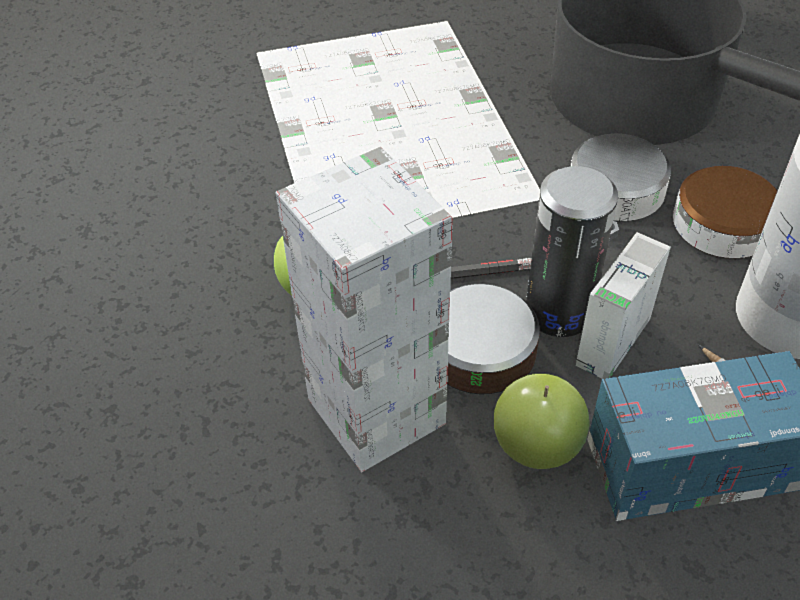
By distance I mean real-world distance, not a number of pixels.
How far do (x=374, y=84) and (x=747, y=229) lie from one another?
15.62 inches

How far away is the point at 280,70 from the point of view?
0.963m

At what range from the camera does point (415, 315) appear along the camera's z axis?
0.560 m

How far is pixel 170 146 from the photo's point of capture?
886 mm

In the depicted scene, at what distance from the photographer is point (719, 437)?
575 mm

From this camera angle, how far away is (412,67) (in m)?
0.963

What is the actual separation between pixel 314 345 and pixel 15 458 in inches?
9.37

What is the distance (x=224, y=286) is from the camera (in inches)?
30.14

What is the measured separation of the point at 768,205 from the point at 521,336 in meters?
0.254

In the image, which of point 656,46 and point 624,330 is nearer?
point 624,330

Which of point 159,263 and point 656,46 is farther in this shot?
point 656,46

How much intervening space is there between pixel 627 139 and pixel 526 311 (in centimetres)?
22.6

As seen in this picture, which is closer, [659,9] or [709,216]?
[709,216]

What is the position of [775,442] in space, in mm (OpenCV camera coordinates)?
(232, 88, 575)

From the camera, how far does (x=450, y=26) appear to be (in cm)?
101.2

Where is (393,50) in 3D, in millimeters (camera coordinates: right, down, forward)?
(-7, -263, 983)

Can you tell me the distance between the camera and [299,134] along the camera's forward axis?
0.894m
